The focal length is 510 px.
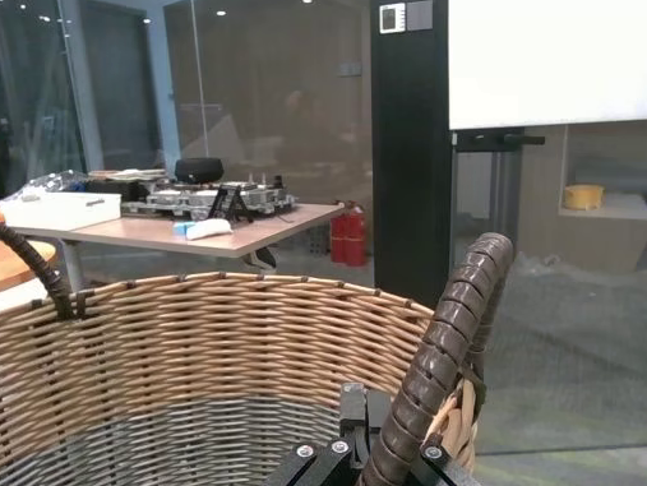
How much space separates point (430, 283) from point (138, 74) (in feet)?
6.154

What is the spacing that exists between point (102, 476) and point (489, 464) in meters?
1.399

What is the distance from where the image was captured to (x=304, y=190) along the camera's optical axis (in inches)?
83.20

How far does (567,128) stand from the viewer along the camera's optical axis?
1.322 meters

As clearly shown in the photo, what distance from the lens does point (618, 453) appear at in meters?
1.540

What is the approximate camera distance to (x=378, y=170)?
6.079ft

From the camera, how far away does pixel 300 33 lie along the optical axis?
6.377ft

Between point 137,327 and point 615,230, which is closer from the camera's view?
point 137,327

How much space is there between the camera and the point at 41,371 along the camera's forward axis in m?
0.379

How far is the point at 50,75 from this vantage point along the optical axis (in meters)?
3.185

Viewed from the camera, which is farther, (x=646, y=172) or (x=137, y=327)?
(x=646, y=172)

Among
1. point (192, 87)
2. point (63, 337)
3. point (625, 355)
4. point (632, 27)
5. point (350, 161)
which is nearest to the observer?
point (63, 337)

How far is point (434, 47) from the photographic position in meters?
1.657

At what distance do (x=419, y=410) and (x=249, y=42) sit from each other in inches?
86.30

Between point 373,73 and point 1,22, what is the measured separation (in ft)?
9.072

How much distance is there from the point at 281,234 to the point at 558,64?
872 millimetres

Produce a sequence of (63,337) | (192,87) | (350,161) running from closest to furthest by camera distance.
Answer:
1. (63,337)
2. (350,161)
3. (192,87)

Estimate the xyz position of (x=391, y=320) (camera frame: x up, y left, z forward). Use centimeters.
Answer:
(-6.2, -5.4, 39.6)

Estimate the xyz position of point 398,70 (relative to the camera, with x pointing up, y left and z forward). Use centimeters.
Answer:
(58.5, -25.7, 173.1)

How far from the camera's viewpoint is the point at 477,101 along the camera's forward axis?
128.7cm

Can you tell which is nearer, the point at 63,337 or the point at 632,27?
the point at 63,337

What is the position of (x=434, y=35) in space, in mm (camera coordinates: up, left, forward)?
(673, -360, 1648)

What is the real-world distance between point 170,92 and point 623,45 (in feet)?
6.521
